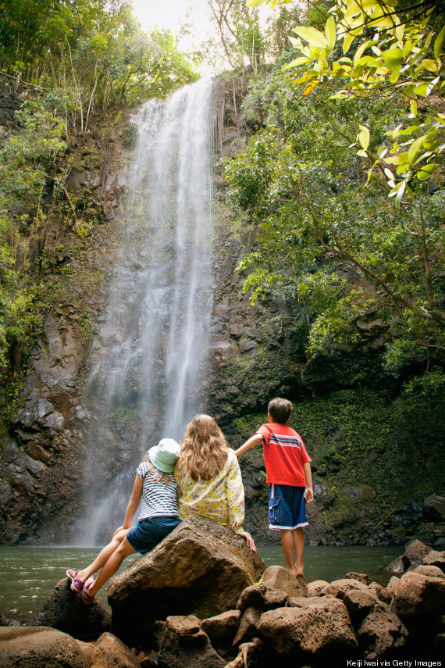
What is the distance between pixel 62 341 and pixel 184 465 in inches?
402

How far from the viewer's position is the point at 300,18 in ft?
53.2

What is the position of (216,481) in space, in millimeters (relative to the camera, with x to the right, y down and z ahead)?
(-47, 1193, 3365)

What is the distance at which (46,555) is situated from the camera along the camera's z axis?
25.0 feet

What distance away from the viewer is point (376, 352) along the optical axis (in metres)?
10.6

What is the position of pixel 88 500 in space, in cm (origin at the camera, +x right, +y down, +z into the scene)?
(-324, 402, 1007)

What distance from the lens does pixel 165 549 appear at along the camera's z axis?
289 cm

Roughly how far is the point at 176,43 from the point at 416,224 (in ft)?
64.8

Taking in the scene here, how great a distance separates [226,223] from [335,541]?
425 inches

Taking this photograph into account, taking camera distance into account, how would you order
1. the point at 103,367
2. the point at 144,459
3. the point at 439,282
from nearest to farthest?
the point at 144,459
the point at 439,282
the point at 103,367

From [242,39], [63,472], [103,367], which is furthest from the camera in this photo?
[242,39]

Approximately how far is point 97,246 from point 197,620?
13.8 metres

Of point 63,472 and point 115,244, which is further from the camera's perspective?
point 115,244

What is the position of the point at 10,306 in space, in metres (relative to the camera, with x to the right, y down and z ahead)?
(-5.56, -0.72, 10.92)

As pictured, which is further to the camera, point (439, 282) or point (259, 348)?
point (259, 348)

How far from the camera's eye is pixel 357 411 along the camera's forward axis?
10.6 metres

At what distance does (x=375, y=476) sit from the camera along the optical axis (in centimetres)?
940

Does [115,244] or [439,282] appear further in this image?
[115,244]

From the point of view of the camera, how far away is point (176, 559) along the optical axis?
2.88m

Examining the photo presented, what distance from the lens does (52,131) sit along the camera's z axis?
1405cm

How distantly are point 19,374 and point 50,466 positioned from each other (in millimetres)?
2949

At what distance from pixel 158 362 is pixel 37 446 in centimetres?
386

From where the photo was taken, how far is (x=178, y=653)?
7.89 ft
